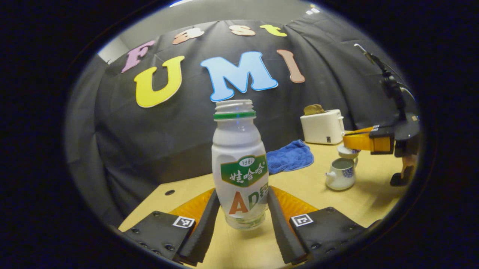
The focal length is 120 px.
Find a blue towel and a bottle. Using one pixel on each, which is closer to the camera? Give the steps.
Blue towel: at (292, 158), depth ≈ 42.7 cm
Bottle: at (238, 152), depth ≈ 8.9 cm
Comparison: 8.9 < 42.7
Answer: bottle
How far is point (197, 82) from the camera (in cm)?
48.7
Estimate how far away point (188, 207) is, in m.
0.084
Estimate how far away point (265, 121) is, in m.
0.566
